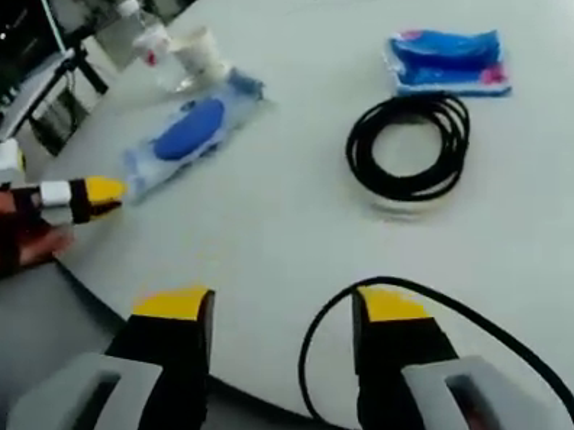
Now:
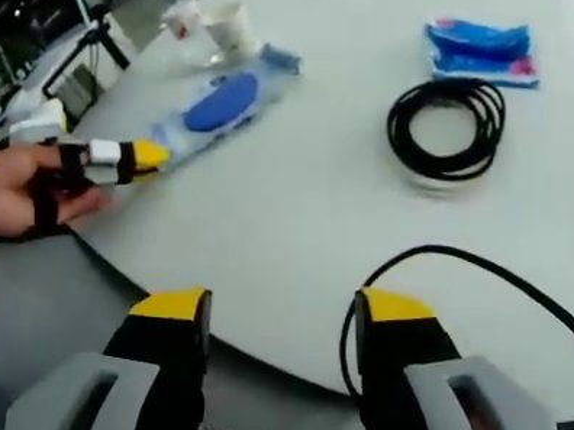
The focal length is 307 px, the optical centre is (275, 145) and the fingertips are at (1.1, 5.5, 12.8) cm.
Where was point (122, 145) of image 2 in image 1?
[73, 184]
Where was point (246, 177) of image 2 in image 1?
[211, 205]
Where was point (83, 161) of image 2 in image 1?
[35, 204]
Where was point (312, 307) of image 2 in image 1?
[273, 333]
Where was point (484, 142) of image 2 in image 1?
[450, 158]
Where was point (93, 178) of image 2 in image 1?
[49, 220]
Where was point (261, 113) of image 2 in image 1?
[227, 140]
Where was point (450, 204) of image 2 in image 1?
[415, 226]
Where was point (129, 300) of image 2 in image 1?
[109, 327]
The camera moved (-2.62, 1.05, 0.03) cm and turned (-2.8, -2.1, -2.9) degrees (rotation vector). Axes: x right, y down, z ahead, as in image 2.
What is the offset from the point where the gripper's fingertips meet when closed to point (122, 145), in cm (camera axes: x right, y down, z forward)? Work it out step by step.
Same point in image 1: (73, 184)
Lens distortion: too large to triangulate
Depth ≈ 29.1 cm
Right of the camera ≈ -15.9 cm
Down from the camera ≈ 0.0 cm
From the fingertips = (right, down, depth) - fingertips = (-15.9, 0.0, 29.1) - (1.1, 5.5, 12.8) = (-17.0, -5.5, 16.3) cm
Would the fingertips close on that exact spot? no
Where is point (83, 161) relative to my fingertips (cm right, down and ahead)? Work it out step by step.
Same point in image 1: (35, 204)
Lens distortion: too large to triangulate
Depth ≈ 25.8 cm
Right of the camera ≈ -18.8 cm
Down from the camera ≈ 1.5 cm
From the fingertips = (right, down, depth) - fingertips = (-18.8, 1.5, 25.8) - (1.1, 5.5, 12.8) = (-19.9, -4.0, 13.0) cm
Would the fingertips close on that exact spot? no
